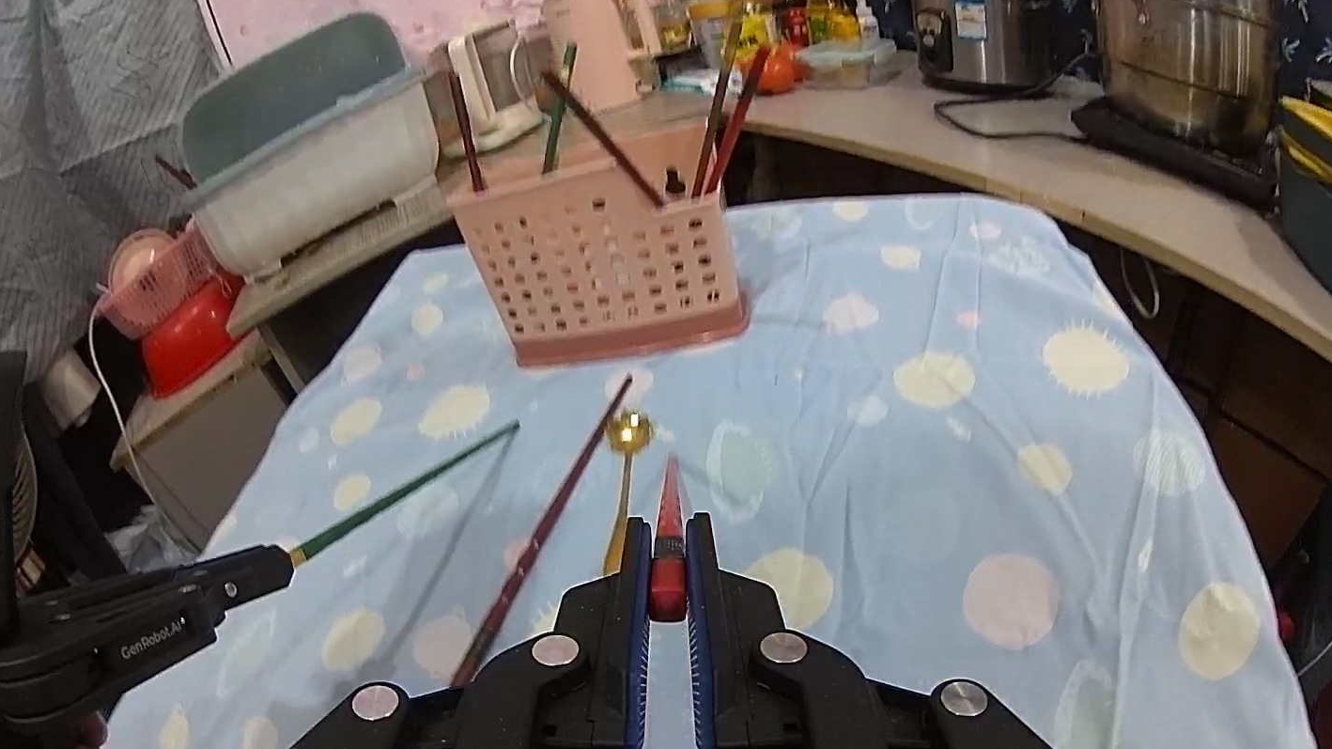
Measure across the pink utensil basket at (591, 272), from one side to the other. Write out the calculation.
True size ≈ 16.2 cm
Edge pixels: (574, 148), (621, 356)
Apparent size = sqrt((621 - 574)^2 + (356 - 148)^2) = 213 px
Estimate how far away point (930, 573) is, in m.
0.241
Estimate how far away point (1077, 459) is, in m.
0.257
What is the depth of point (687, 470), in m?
0.333
